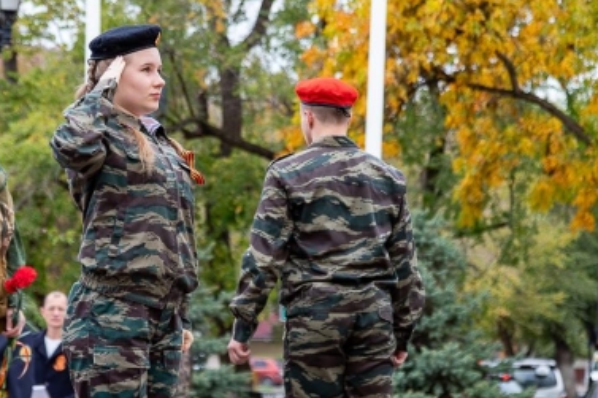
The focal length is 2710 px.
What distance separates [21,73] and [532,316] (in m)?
27.8

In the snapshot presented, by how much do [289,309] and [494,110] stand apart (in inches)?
830

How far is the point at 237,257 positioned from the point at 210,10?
15.4 ft

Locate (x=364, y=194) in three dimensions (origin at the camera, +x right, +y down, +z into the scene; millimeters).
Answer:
(310, -23, 12931)

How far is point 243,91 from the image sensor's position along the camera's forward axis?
138 ft

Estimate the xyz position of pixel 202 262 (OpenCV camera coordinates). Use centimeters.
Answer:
(-126, 82, 3514)

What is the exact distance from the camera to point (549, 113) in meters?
33.4

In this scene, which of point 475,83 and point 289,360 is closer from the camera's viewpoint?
point 289,360

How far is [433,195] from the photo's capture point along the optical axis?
40.8 metres

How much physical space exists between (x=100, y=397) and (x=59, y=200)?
28.8m

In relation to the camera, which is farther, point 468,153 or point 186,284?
point 468,153

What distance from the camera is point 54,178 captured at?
1538 inches

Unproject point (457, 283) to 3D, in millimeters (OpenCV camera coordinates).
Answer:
(1580, 837, 27006)

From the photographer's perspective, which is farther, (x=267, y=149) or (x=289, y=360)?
(x=267, y=149)

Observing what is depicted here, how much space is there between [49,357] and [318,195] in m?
7.17

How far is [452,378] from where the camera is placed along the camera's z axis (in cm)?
2505

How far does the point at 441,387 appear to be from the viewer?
2505cm

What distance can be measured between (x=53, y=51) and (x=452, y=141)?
6324 millimetres

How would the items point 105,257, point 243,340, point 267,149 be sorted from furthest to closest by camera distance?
point 267,149
point 243,340
point 105,257

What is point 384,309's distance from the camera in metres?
13.0

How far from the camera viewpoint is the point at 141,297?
433 inches

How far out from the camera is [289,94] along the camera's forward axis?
41.9 meters

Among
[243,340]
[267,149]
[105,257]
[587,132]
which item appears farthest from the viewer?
[267,149]
